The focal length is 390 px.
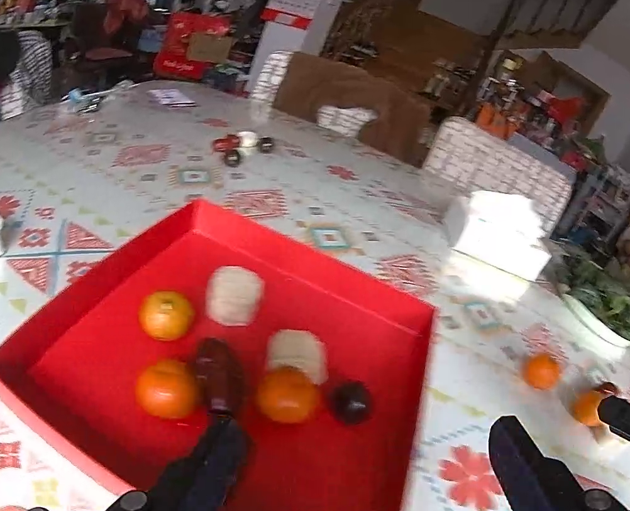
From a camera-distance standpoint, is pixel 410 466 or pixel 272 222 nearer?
pixel 410 466

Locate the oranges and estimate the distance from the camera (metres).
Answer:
(167,388), 0.185 metres

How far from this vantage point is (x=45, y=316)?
19.4cm

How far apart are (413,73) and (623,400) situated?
3937mm

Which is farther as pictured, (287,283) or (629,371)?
(629,371)

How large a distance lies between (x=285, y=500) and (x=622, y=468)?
335 millimetres

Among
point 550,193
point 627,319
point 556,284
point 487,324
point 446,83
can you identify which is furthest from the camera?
point 446,83

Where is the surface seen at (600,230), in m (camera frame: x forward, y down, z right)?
(3.317, -0.396, 2.999)

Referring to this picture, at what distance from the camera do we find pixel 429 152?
0.984 meters

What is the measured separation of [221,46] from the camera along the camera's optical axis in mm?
2445

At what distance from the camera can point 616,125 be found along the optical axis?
141.10 inches

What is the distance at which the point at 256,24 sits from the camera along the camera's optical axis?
2.474 meters

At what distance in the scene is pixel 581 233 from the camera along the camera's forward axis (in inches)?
132.93

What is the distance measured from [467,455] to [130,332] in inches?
9.86

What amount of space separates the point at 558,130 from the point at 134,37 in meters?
3.831

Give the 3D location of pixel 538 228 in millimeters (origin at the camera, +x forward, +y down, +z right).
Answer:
(512, -51, 331)

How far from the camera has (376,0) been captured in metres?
3.356

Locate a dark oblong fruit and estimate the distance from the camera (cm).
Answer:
(221, 380), 20.0 cm

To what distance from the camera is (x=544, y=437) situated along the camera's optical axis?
26.1 cm
